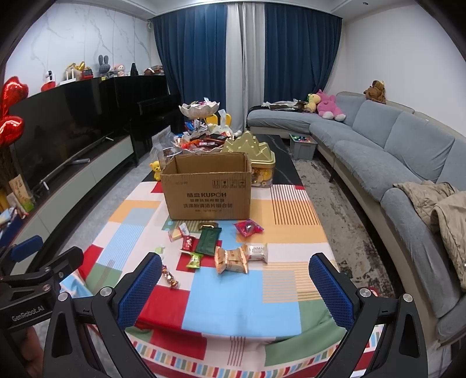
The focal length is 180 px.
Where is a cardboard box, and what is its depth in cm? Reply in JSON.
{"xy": [204, 187], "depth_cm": 43.8}
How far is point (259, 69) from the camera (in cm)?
219.8
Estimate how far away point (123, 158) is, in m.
1.564
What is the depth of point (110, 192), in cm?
142.5
